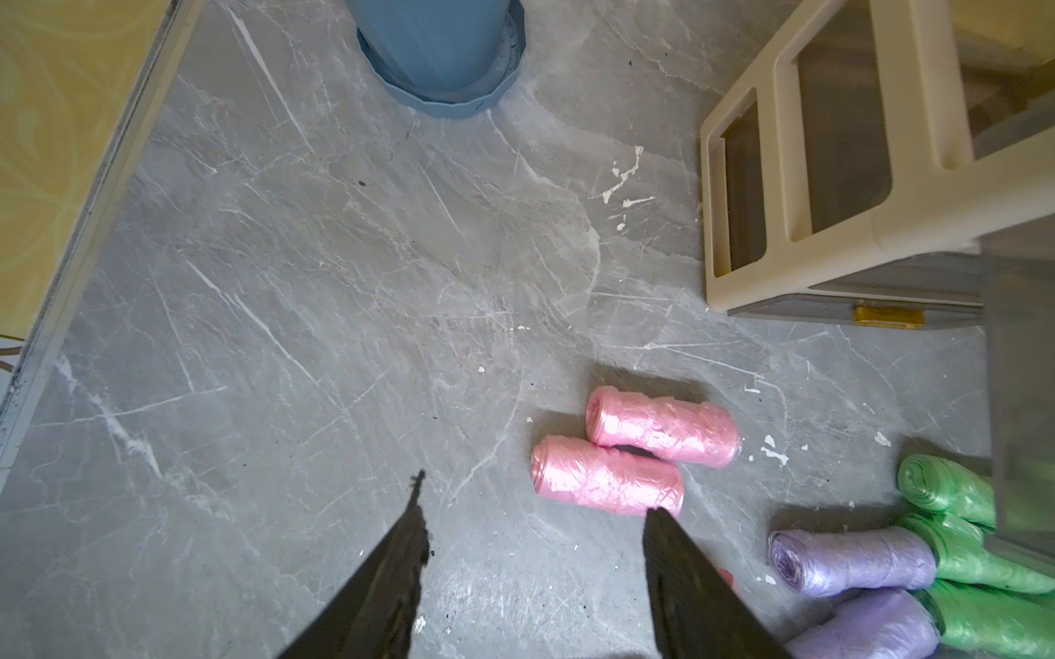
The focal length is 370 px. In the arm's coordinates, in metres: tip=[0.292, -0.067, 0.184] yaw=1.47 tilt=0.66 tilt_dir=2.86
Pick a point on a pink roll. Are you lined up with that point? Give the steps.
Pink roll: at (584, 474)
Going straight down, the gripper lands at: (498, 440)
Error right in the image ≈ 0.055 m
Error up in the image ≈ -0.017 m
Image right, in the arm's axes = (cos(yaw), sin(yaw)) = (cos(1.47), sin(1.47)) = (0.101, 0.995)
Image up, in the arm's axes = (-sin(yaw), cos(yaw)) = (-0.995, 0.101)
Move = error right × image right + error up × image up = 0.055 × (0.101, 0.995) + (-0.017) × (-0.995, 0.101) = (0.022, 0.053) m
Target = tip + move = (0.292, -0.067) + (0.022, 0.053) = (0.314, -0.014) m
Length of the move = √(0.022² + 0.053²) = 0.057 m
Lined up (within 0.02 m)? 0.057 ≥ 0.02, so no
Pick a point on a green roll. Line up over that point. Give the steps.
Green roll: at (939, 486)
Going straight down, the gripper lands at: (498, 440)
Error right in the image ≈ 0.324 m
Error up in the image ≈ -0.034 m
Image right, in the arm's axes = (cos(yaw), sin(yaw)) = (cos(1.47), sin(1.47)) = (0.101, 0.995)
Image up, in the arm's axes = (-sin(yaw), cos(yaw)) = (-0.995, 0.101)
Move = error right × image right + error up × image up = 0.324 × (0.101, 0.995) + (-0.034) × (-0.995, 0.101) = (0.067, 0.319) m
Target = tip + move = (0.292, -0.067) + (0.067, 0.319) = (0.359, 0.252) m
Length of the move = √(0.067² + 0.319²) = 0.326 m
Lined up before moving (within 0.02 m)? 0.326 ≥ 0.02, so no
